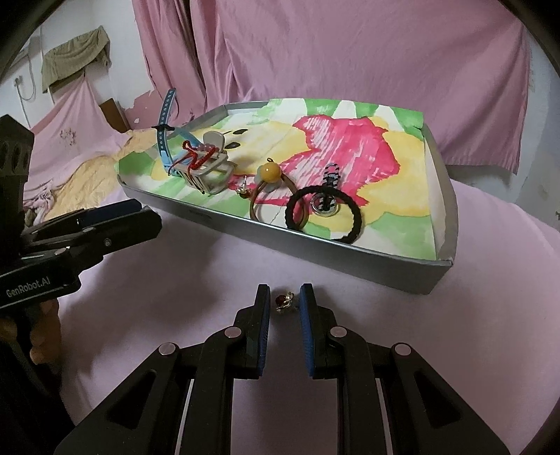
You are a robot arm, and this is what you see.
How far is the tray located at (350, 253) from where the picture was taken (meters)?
0.107 m
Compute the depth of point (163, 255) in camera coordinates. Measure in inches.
6.4 in
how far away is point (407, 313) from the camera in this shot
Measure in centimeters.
10.9 cm
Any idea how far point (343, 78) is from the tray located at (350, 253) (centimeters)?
87.1 cm
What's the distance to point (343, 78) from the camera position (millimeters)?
664 mm
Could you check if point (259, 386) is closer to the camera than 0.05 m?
no
